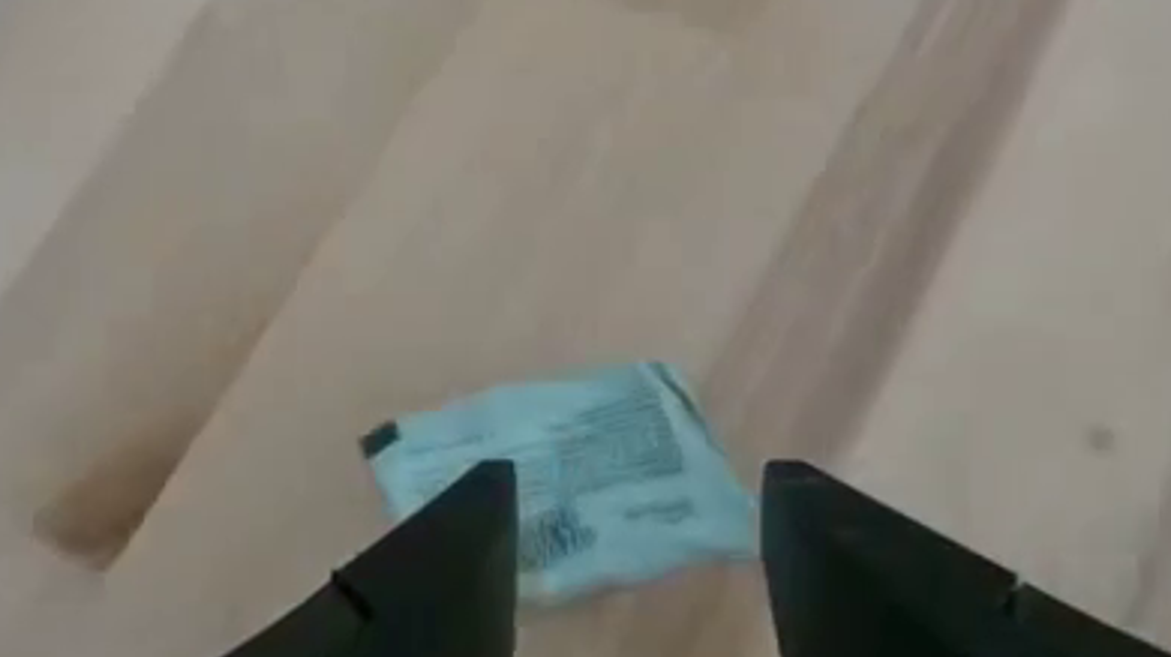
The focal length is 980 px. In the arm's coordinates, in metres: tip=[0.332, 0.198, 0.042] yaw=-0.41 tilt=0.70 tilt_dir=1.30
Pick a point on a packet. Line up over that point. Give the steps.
Packet: pixel (568, 484)
Spot straight below the gripper: (642, 544)
Gap right in the image ≈ -0.011 m
Gap up in the image ≈ 0.010 m
Image right, in the arm's axes = (cos(yaw), sin(yaw)) = (cos(-0.41), sin(-0.41)) = (0.917, -0.399)
Image up, in the arm's axes = (-sin(yaw), cos(yaw)) = (0.399, 0.917)
Move = gap right · image right + gap up · image up = -0.011 · (0.917, -0.399) + 0.010 · (0.399, 0.917) = (-0.006, 0.014) m
New position = tip + move = (0.332, 0.198) + (-0.006, 0.014) = (0.326, 0.212) m
Distance to move = √((-0.006)² + 0.014²) = 0.015 m
Lined up before the move (within 0.02 m)? 0.015 < 0.02, so yes
